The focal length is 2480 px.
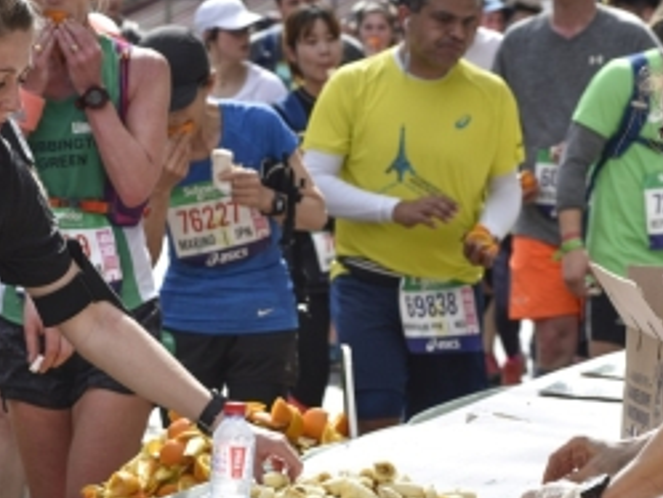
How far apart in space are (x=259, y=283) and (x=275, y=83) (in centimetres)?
315

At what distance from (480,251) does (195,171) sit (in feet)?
3.45

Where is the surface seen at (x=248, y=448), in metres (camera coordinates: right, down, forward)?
(-0.17, 0.41, 5.09)

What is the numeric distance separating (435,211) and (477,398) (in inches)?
52.6

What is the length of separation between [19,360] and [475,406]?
1.28m

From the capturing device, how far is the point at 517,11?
1998cm

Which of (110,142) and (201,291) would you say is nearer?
(110,142)

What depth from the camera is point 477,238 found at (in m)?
8.53

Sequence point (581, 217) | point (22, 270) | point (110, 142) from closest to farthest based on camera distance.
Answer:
point (22, 270) → point (110, 142) → point (581, 217)

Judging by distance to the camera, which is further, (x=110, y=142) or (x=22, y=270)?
(x=110, y=142)

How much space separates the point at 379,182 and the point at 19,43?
14.2ft

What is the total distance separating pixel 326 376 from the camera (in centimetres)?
1022

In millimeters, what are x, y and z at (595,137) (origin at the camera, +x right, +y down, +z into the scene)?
(971, -413, 9251)

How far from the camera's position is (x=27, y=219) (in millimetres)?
4802

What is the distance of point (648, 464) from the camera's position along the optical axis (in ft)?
14.3

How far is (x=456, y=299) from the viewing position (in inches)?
339

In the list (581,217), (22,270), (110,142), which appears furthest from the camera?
(581,217)

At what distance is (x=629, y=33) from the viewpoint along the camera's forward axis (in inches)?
420

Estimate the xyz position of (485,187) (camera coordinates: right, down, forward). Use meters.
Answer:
(0.54, -0.22, 8.77)

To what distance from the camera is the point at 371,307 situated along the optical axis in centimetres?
863

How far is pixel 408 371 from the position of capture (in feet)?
28.4

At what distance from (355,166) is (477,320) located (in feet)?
2.28

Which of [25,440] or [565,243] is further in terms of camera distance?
[565,243]
